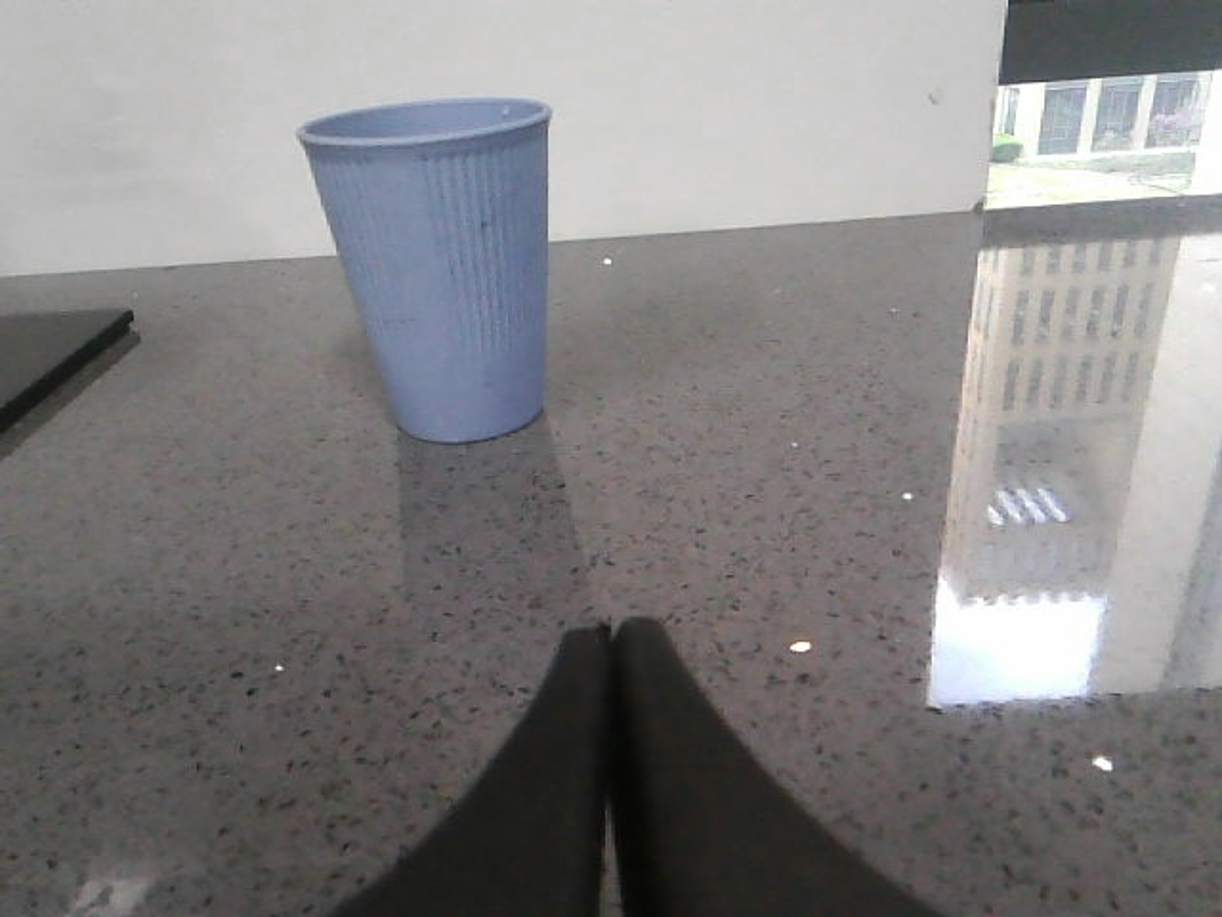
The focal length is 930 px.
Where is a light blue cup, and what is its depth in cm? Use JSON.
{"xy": [430, 186], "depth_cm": 28.3}
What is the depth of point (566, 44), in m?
0.528
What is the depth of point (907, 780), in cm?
19.4
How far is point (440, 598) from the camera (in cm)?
25.6
